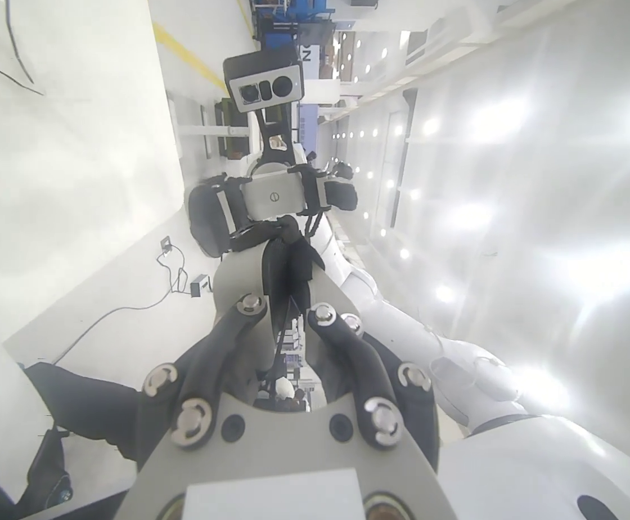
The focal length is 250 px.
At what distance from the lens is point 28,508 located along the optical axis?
46.6 cm

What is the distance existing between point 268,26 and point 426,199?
4504 millimetres

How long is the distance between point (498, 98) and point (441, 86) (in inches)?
50.25

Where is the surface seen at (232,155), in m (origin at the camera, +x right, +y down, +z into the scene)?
(-1.060, -1.319, 3.014)

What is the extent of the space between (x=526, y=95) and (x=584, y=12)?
91.2 cm

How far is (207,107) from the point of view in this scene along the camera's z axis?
2389mm

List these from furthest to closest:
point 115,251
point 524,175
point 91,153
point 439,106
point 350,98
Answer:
point 350,98 > point 439,106 > point 524,175 > point 115,251 > point 91,153

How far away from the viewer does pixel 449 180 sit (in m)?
5.006

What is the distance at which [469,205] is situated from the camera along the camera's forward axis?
470.7cm

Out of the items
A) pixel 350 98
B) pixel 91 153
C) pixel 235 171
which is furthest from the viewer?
pixel 350 98

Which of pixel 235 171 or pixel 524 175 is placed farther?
pixel 524 175

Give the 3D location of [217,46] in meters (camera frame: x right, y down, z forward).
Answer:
(-1.116, -2.415, 2.643)

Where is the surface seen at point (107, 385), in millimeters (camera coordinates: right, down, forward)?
(-628, 375, 718)

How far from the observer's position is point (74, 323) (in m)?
0.961

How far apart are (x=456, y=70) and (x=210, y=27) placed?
4.535 metres

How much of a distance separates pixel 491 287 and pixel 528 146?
2215 millimetres

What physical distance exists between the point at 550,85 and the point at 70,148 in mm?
5331

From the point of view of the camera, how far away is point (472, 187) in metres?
4.636

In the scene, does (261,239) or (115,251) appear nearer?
(261,239)

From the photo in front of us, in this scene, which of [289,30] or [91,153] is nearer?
[91,153]

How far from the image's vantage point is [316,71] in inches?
207.55

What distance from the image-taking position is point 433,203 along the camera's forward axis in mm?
5374

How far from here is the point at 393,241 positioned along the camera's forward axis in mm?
6422
